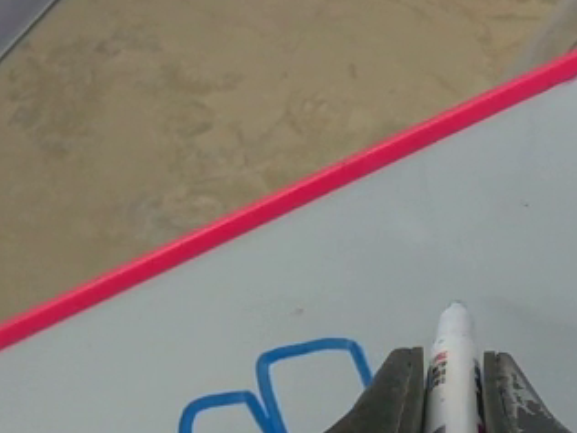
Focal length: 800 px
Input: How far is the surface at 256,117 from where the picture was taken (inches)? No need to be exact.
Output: 22 inches
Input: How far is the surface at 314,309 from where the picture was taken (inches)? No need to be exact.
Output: 9 inches
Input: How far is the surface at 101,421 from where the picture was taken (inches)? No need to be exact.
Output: 9 inches
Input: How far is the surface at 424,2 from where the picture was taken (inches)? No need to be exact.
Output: 22 inches
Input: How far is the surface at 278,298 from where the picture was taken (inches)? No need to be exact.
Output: 9 inches
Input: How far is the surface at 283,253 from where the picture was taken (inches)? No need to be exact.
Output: 8 inches
